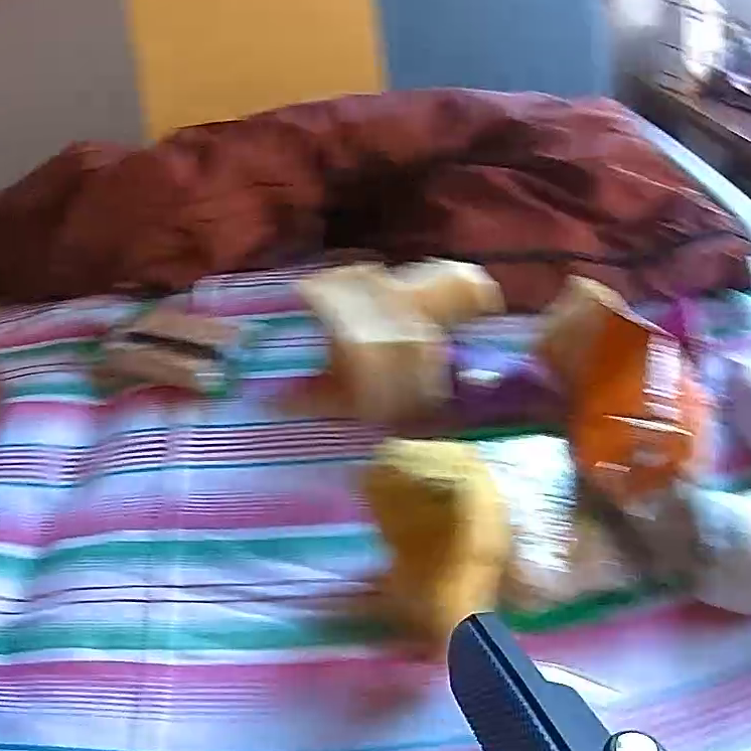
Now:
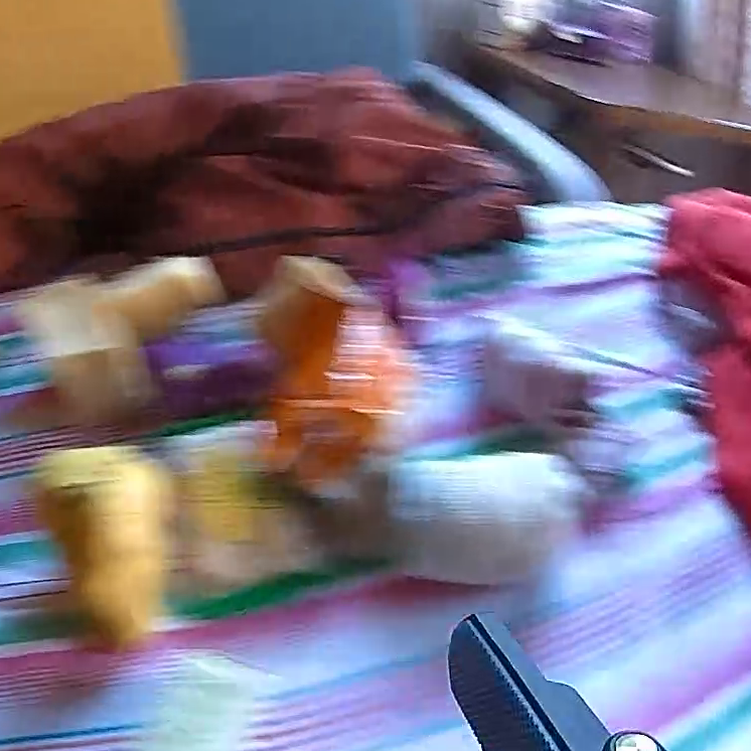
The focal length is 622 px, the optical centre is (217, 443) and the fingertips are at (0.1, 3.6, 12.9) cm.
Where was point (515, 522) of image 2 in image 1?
out of view
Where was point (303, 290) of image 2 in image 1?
[602, 310]
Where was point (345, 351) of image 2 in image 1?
[657, 377]
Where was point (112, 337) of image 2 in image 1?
[420, 330]
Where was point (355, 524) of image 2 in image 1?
[661, 548]
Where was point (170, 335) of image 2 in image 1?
[458, 338]
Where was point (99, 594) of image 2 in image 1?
[440, 597]
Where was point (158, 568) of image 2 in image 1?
[497, 575]
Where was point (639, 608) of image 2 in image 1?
out of view
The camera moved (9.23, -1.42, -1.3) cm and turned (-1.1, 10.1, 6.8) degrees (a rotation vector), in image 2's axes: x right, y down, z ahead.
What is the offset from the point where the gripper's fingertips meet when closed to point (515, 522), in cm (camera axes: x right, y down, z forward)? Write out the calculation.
In image 1: out of view, so can't triangulate
Depth by eye ≈ 21.9 cm
Right of the camera ≈ 11.5 cm
Down from the camera ≈ 3.1 cm
Offset = (right, down, depth) − fingertips = (11.5, 3.1, 21.9) − (0.1, 3.6, 12.9) = (11.4, -0.5, 9.0) cm
Would closing now pinch that exact spot? no
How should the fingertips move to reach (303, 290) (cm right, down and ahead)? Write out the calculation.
In image 1: (602, 310)
Lens distortion: too large to triangulate
Depth by eye ≈ 30.4 cm
Right of the camera ≈ 4.3 cm
Down from the camera ≈ -7.7 cm
Offset = (right, down, depth) − fingertips = (4.3, -7.7, 30.4) − (0.1, 3.6, 12.9) = (4.2, -11.3, 17.5) cm
Would closing now pinch that exact spot? no
